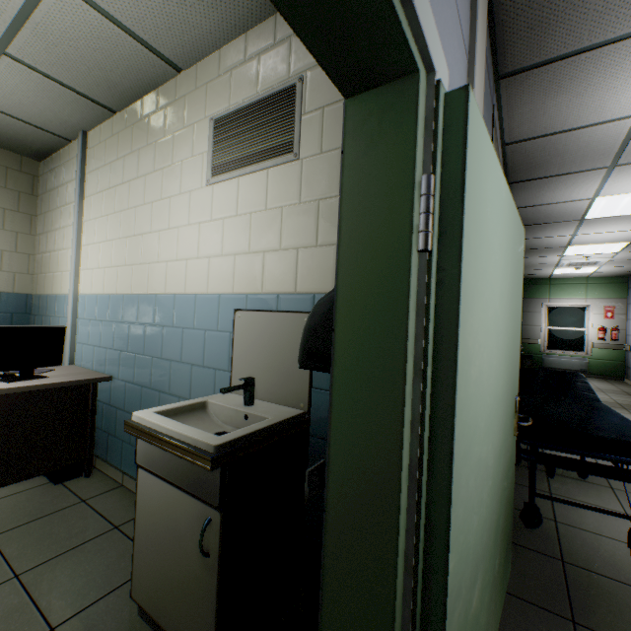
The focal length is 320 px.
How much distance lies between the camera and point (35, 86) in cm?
264

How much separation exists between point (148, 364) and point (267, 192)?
1661 mm

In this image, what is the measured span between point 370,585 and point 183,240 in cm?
226

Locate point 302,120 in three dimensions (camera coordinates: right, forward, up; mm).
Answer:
(-75, 1769, 1092)

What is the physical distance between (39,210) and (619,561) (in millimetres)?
6474

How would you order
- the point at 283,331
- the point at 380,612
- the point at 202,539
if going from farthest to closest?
the point at 283,331 → the point at 202,539 → the point at 380,612

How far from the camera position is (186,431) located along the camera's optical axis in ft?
4.17

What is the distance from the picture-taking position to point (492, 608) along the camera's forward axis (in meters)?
1.34

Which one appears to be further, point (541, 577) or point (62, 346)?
point (62, 346)

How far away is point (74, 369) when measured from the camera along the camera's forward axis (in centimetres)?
300

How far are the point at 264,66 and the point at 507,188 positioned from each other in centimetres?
163

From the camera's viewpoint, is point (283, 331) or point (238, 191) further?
point (238, 191)

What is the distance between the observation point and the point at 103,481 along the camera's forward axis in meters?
2.67

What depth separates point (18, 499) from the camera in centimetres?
237

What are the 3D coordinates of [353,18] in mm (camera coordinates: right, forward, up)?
(76, 628, 592)

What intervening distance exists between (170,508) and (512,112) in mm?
3671

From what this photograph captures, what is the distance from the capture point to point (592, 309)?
10336 mm

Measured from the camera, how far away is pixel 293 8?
0.61 meters

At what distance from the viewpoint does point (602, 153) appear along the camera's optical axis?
3.21 m

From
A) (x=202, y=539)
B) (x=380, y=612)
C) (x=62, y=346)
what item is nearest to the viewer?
(x=380, y=612)

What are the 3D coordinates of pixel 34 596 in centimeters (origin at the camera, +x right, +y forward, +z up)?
(-141, 158, -141)

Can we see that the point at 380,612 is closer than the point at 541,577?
Yes

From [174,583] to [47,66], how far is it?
3528mm
